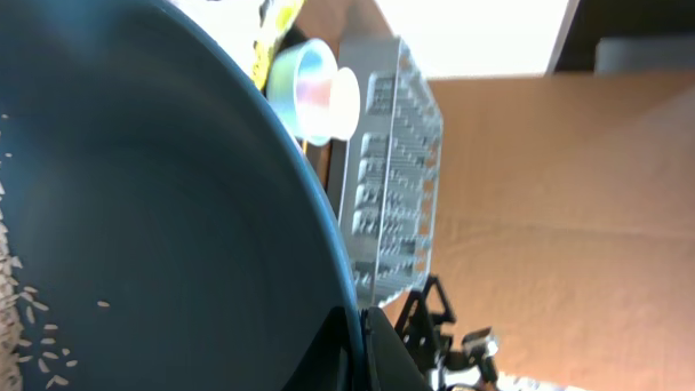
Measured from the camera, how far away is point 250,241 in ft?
0.418

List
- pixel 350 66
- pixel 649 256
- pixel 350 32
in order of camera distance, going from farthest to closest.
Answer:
pixel 649 256 > pixel 350 32 > pixel 350 66

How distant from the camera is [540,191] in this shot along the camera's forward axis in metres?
1.010

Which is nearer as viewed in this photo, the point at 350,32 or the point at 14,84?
the point at 14,84

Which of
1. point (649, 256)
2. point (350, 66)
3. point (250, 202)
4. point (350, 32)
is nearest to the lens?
point (250, 202)

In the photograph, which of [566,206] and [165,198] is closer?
[165,198]

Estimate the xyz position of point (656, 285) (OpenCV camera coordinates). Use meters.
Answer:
(0.760, 0.221, 0.893)

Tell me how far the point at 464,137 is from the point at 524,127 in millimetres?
164

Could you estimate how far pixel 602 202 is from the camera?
0.954 meters

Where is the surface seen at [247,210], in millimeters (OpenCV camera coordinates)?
(-33, 5, 125)

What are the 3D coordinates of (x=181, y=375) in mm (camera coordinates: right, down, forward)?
(-63, 68, 140)

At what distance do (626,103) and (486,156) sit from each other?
14.77 inches

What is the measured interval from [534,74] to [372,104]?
0.716 metres

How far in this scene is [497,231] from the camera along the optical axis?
103.9 cm

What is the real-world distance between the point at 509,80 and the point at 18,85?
1151mm

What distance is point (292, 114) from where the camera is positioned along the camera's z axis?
15.92 inches

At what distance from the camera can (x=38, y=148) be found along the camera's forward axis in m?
0.142

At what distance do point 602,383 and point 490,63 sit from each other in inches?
34.50

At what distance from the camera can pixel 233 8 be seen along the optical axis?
12.99 inches

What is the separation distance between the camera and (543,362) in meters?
0.962

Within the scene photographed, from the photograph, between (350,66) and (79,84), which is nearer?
(79,84)

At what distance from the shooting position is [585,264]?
953 millimetres

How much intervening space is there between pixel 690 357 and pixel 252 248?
116.8cm
